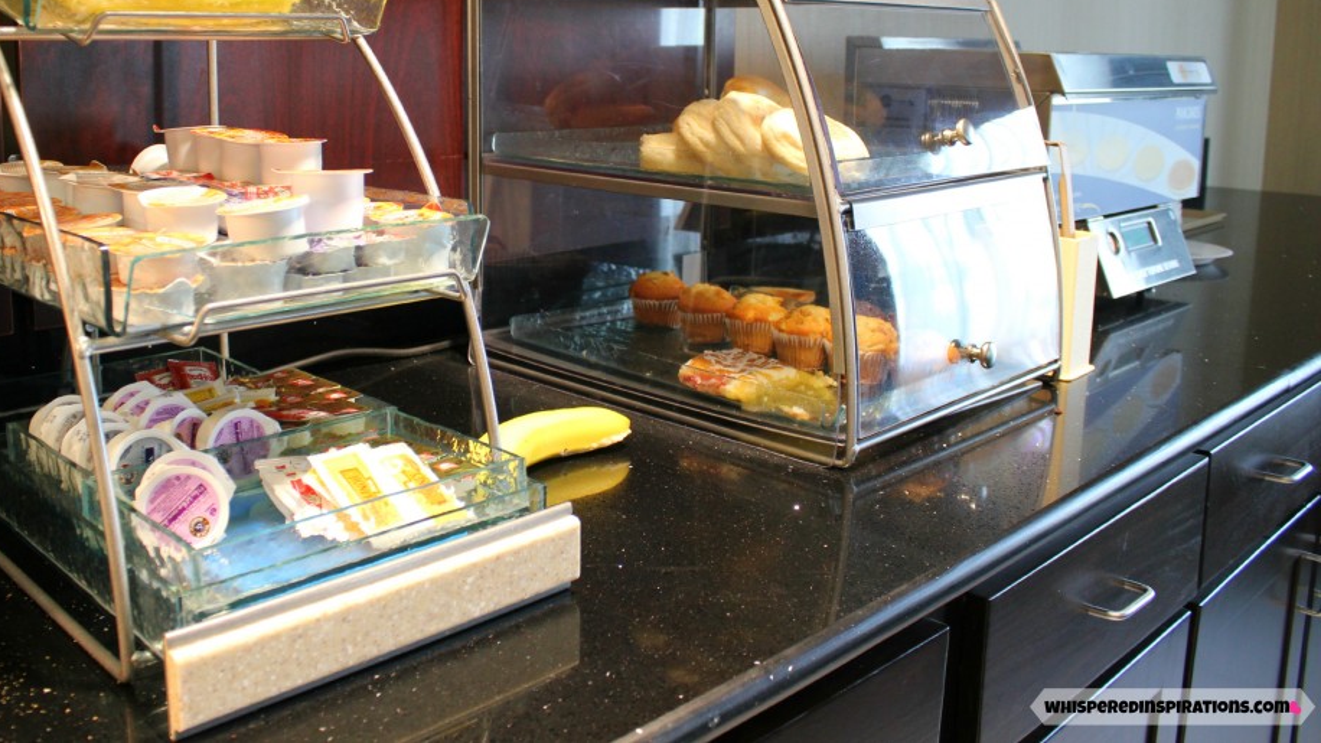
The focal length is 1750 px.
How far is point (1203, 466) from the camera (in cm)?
148.0
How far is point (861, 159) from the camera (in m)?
1.421
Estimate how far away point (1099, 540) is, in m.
1.338
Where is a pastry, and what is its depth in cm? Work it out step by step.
Location: (762, 384)
Endpoints: (682, 365), (837, 401)
Span in the image = √((837 − 682)² + (401 − 365)²) = 159 px
Physical span ≈ 13.3 cm
Depth = focal length × physical span ÷ span in the image = 1750 × 13.3 ÷ 159 = 146.4 cm
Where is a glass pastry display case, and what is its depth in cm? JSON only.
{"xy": [746, 124], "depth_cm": 148.9}
